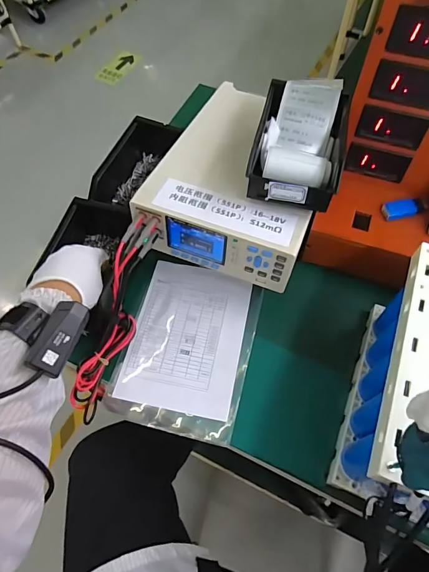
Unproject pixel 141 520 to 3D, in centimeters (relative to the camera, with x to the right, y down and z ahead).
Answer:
(-10.9, 35.3, 57.3)

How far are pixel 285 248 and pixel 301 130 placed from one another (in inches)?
6.61

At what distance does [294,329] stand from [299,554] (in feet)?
2.655

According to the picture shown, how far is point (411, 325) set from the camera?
1.147ft

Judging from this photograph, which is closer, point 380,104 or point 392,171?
point 380,104

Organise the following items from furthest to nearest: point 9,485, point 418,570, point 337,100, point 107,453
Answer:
point 107,453, point 337,100, point 418,570, point 9,485

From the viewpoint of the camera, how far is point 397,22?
39.2 cm

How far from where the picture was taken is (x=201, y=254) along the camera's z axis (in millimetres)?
500

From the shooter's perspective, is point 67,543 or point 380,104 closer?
point 380,104

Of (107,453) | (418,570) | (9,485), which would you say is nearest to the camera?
(9,485)

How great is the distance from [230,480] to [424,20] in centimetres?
111.5

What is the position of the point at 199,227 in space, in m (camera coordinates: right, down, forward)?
(-0.018, -0.071, 0.463)

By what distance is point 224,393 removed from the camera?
1.588 feet

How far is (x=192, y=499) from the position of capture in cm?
109.3

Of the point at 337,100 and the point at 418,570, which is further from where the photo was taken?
the point at 337,100

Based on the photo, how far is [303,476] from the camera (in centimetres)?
44.1

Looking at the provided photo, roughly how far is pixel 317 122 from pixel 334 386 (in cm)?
34.0

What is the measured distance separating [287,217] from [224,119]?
8.01 inches

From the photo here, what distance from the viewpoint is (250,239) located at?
0.445 meters

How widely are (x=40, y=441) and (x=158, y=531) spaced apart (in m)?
0.331

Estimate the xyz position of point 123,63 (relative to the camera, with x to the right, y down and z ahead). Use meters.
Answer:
(-0.525, -1.281, 2.190)

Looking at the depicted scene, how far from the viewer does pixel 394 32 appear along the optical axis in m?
0.399

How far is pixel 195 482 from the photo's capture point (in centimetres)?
110.6
